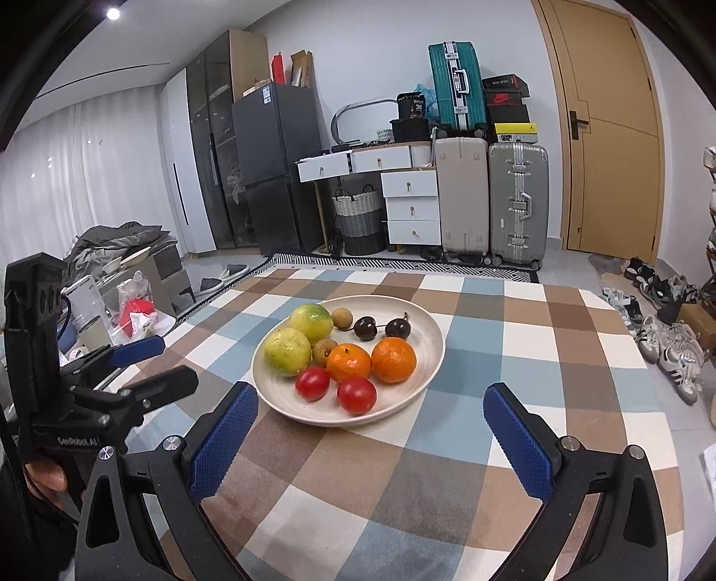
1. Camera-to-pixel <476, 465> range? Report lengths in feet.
0.6
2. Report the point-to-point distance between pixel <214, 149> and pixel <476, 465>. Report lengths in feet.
12.2
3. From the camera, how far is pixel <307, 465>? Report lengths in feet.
0.7
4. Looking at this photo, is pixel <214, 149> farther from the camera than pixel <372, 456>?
Yep
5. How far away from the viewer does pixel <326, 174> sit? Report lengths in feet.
6.6
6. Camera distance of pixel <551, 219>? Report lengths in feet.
6.6
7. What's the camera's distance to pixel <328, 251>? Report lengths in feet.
7.8
